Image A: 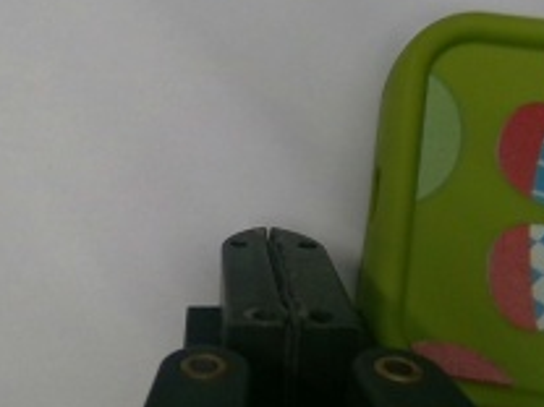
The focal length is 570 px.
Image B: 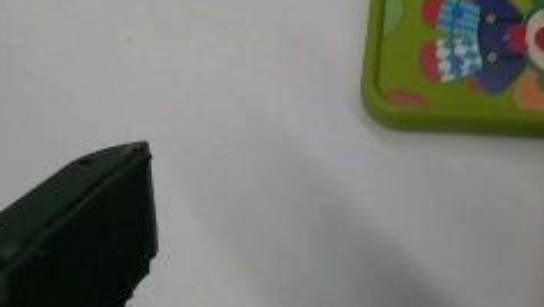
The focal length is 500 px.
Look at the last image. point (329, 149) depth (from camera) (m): 0.185
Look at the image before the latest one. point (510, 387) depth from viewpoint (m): 0.100
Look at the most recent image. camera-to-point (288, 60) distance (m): 0.205
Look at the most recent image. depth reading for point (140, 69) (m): 0.221
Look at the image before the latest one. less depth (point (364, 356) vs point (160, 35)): point (364, 356)
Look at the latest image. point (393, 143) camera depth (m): 0.180
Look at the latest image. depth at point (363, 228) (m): 0.171
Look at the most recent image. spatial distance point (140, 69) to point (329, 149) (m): 0.091
